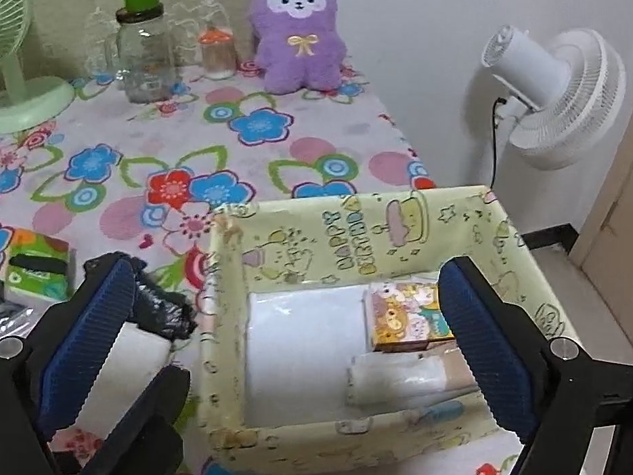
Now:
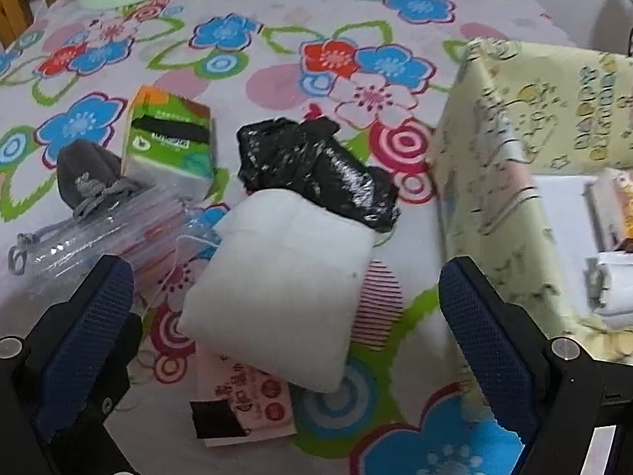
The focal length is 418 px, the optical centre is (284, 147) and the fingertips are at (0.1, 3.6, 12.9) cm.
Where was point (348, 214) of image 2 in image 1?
[151, 329]
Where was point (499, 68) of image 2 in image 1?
[239, 226]
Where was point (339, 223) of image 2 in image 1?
[141, 337]
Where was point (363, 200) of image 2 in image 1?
[161, 319]
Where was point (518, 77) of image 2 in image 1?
[264, 227]
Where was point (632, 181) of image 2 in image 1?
[398, 291]
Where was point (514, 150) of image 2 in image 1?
[207, 304]
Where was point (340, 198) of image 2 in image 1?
[147, 318]
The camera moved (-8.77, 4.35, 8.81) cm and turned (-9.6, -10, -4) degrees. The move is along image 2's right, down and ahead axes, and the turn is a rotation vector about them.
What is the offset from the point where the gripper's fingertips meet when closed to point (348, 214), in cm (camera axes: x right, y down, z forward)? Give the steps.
Match in image 1: (151, 329)
Lens distortion: too large to triangulate
Depth ≈ 21.9 cm
Right of the camera = (x - centre x) × depth / focal length = (348 - 284) × 21.9 / 418 = 3.4 cm
Down from the camera = (y - centre y) × depth / focal length = (214 - 147) × 21.9 / 418 = 3.5 cm
Offset = (right, down, depth) - fingertips = (3.4, 3.5, 21.9) - (0.1, 3.6, 12.9) = (3.3, -0.1, 9.0) cm
Between the fingers? no
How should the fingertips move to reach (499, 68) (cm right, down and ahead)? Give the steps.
Match in image 1: (239, 226)
Lens distortion: too large to triangulate
Depth ≈ 18.6 cm
Right of the camera ≈ 10.7 cm
Down from the camera ≈ -3.9 cm
Offset = (right, down, depth) - fingertips = (10.7, -3.9, 18.6) - (0.1, 3.6, 12.9) = (10.6, -7.5, 5.7) cm
Between the fingers? no
